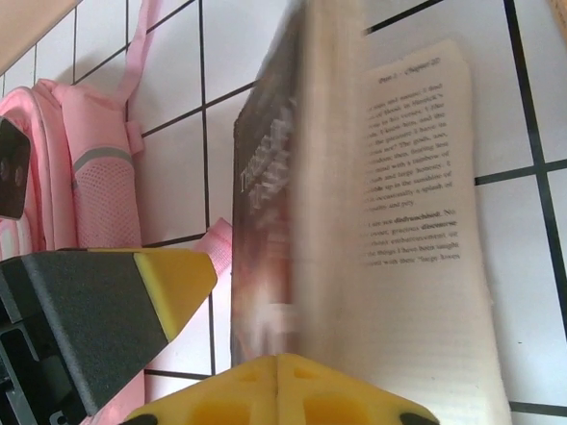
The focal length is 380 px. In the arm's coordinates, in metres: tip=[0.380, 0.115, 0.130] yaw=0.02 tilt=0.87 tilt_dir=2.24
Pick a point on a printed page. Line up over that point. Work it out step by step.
Printed page: pixel (424, 192)
Where the gripper would land: (414, 339)
Error right in the image ≈ 0.011 m
Error up in the image ≈ 0.072 m
Image right, in the arm's axes = (cos(yaw), sin(yaw)) = (cos(0.02), sin(0.02)) = (1.000, 0.020)
Image up, in the arm's axes = (-sin(yaw), cos(yaw)) = (-0.020, 1.000)
Move = error right · image right + error up · image up = 0.011 · (1.000, 0.020) + 0.072 · (-0.020, 1.000) = (0.010, 0.072) m
New position = tip + move = (0.380, 0.115) + (0.010, 0.072) = (0.390, 0.187) m
Length of the move = √(0.010² + 0.072²) = 0.073 m
Lined up to begin with (within 0.02 m)? 0.073 ≥ 0.02, so no
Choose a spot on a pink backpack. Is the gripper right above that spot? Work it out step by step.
Pink backpack: pixel (68, 163)
Where the gripper would land: (414, 339)
Error right in the image ≈ -0.250 m
Error up in the image ≈ 0.135 m
Image right, in the arm's axes = (cos(yaw), sin(yaw)) = (cos(0.02), sin(0.02)) = (1.000, 0.020)
Image up, in the arm's axes = (-sin(yaw), cos(yaw)) = (-0.020, 1.000)
Move = error right · image right + error up · image up = -0.250 · (1.000, 0.020) + 0.135 · (-0.020, 1.000) = (-0.253, 0.130) m
New position = tip + move = (0.380, 0.115) + (-0.253, 0.130) = (0.127, 0.245) m
Length of the move = √((-0.253)² + 0.130²) = 0.284 m
Lined up (within 0.02 m)? 0.284 ≥ 0.02, so no
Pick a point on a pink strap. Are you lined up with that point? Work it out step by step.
Pink strap: pixel (214, 245)
Where the gripper would land: (414, 339)
Error right in the image ≈ -0.130 m
Error up in the image ≈ 0.060 m
Image right, in the arm's axes = (cos(yaw), sin(yaw)) = (cos(0.02), sin(0.02)) = (1.000, 0.020)
Image up, in the arm's axes = (-sin(yaw), cos(yaw)) = (-0.020, 1.000)
Move = error right · image right + error up · image up = -0.130 · (1.000, 0.020) + 0.060 · (-0.020, 1.000) = (-0.131, 0.057) m
New position = tip + move = (0.380, 0.115) + (-0.131, 0.057) = (0.249, 0.172) m
Length of the move = √((-0.131)² + 0.057²) = 0.143 m
Lined up (within 0.02 m)? 0.143 ≥ 0.02, so no
